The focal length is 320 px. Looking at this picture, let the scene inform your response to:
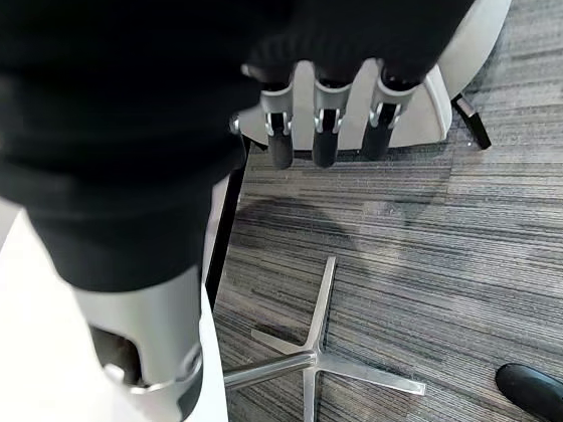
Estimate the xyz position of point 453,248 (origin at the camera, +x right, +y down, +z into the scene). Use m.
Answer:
(0.320, 0.071, 0.608)

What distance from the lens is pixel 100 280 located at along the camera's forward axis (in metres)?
0.058

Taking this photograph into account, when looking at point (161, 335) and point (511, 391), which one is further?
point (511, 391)

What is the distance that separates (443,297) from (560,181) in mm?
267

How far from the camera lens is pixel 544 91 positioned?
1.909ft

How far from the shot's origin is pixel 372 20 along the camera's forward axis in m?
0.064

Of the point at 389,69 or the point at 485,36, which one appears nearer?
the point at 389,69

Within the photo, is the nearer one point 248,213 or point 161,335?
point 161,335

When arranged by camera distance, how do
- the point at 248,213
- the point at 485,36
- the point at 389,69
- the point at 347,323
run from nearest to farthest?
the point at 389,69 → the point at 485,36 → the point at 347,323 → the point at 248,213

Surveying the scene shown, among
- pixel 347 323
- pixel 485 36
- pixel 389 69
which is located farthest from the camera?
pixel 347 323

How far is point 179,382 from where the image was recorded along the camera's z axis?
0.264 ft

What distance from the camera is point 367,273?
2.228 feet

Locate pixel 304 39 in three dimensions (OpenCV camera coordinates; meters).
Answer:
(0.005, -0.036, 0.069)

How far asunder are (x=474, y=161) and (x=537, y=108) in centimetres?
12.7

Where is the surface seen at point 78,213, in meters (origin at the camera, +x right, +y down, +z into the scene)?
(-0.032, 0.000, 0.049)

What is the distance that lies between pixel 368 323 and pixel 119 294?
0.667 m

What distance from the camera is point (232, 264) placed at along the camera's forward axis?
0.921 meters

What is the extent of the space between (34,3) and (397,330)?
692mm

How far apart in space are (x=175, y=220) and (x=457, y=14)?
7.0 cm

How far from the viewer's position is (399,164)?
0.690 metres

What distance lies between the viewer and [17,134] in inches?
1.74

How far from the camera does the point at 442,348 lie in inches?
23.02

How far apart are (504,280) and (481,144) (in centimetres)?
24.8
